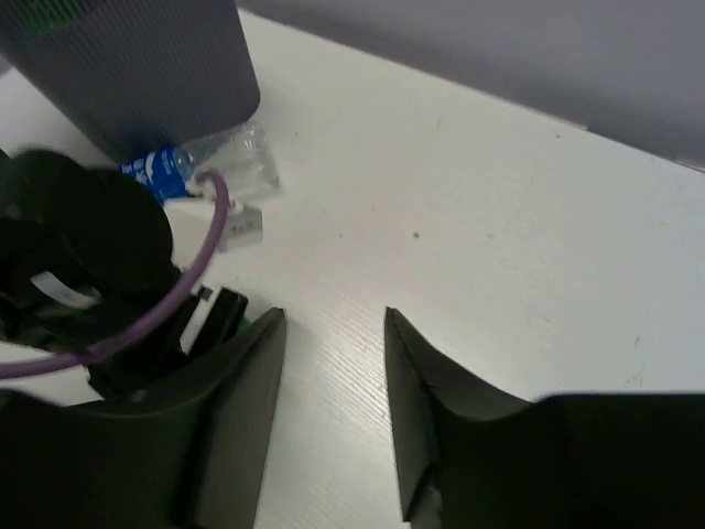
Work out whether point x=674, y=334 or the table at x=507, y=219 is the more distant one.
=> The table at x=507, y=219.
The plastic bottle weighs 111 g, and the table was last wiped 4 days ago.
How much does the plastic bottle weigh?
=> The plastic bottle weighs 111 g.
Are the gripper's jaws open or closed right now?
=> The gripper is open, with a gap between its two jaws.
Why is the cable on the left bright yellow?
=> It's actually purple.
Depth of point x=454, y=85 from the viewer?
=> 53.5 centimeters.
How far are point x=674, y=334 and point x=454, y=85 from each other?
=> 36.4 centimeters.
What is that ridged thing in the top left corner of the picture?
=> It is a dark grey container with ridged sides, like a bin.
